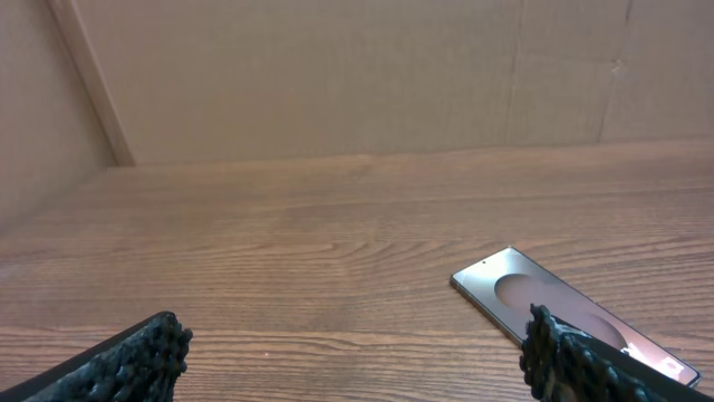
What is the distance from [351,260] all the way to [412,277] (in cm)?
6.7

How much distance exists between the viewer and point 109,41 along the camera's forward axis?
0.575 m

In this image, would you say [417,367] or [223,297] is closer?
[417,367]

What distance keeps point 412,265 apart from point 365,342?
4.03 inches

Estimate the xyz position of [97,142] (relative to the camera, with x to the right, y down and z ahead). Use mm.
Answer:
(-490, -112, 675)

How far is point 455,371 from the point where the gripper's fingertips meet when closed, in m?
0.201

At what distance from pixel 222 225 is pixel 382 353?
0.932 feet

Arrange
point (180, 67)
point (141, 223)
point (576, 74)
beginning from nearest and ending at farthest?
point (141, 223) < point (576, 74) < point (180, 67)

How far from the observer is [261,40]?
1.811 ft

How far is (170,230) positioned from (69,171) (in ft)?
1.006

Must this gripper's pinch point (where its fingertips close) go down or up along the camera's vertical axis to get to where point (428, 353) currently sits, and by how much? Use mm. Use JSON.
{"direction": "down", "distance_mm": 82}

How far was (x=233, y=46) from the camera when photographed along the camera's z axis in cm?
56.0

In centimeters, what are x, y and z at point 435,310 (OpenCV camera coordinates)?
(6.7, 9.3, 31.0)

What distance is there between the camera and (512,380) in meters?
0.251

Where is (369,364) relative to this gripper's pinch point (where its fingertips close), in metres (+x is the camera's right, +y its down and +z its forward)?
(0.010, 0.088, 0.176)

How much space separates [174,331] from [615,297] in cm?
34.4

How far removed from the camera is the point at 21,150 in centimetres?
54.1

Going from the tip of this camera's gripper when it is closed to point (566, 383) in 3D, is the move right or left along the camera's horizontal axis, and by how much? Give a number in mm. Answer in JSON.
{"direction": "right", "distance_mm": 47}

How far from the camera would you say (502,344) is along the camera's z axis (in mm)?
276

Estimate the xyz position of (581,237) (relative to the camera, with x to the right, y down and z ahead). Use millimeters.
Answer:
(235, 37, 378)

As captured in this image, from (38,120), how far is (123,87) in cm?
13.2

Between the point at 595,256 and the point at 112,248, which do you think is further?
the point at 112,248

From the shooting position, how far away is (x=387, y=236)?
0.412 metres

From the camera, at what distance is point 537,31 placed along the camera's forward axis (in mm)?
512

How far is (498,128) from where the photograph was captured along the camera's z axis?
1.916ft

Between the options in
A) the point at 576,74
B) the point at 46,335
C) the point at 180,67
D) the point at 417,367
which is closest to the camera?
the point at 417,367

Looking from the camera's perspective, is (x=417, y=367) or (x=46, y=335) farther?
(x=46, y=335)
